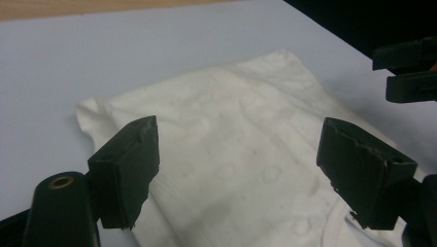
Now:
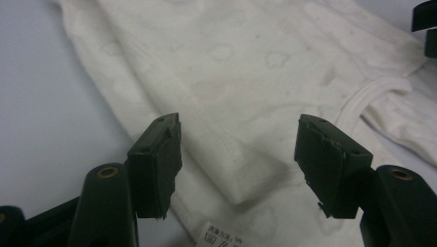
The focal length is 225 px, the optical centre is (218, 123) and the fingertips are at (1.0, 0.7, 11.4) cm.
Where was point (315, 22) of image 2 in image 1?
[301, 132]
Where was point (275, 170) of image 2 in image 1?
out of view
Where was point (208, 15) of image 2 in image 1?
[213, 136]
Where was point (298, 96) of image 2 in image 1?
[290, 209]
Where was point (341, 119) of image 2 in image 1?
[327, 228]
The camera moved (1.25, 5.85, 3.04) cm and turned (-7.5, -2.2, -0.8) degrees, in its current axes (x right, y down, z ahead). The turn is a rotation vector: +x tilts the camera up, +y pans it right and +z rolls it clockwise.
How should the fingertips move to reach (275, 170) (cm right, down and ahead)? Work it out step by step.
Match in image 1: out of view, so can't triangulate
Depth by eye ~ 9.5 cm
Right of the camera = (x - centre x) * depth / focal length = (275 - 218) * 9.5 / 225 = 2.4 cm
Down from the camera = (y - centre y) * depth / focal length = (170 - 123) * 9.5 / 225 = 2.0 cm
From the fingertips = (right, down, depth) - fingertips = (2.4, 2.0, 9.5) - (1.0, 0.7, 11.4) = (1.4, 1.3, -1.9) cm
Would the fingertips close on that exact spot? yes
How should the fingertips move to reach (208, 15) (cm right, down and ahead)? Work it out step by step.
Match in image 1: (213, 136)
Lens distortion: small
Without the rotation = (213, 136) rotated by (7.5, 2.2, 0.8) degrees = (222, 106)
Disparity in y = 106 - 15 = 91 px
Pixels from centre = 106 - 123 = -17 px
Depth = (focal length * move down - pixels from centre * move ahead) / disparity = (225 * 5.85 - (-17) * 3.04) / 91 = (1316.25 - (-51.68)) / 91 = 1367.93 / 91 = 15.0 cm
Right of the camera = (x - centre x) * depth / focal length = (208 - 218) * 15.0 / 225 = -0.7 cm
Down from the camera = (y - centre y) * depth / focal length = (15 - 123) * 15.0 / 225 = -7.2 cm
From the fingertips = (right, down, depth) - fingertips = (-0.7, -7.2, 15.0) - (1.0, 0.7, 11.4) = (-1.7, -7.9, 3.6) cm
Would the fingertips close on that exact spot? no
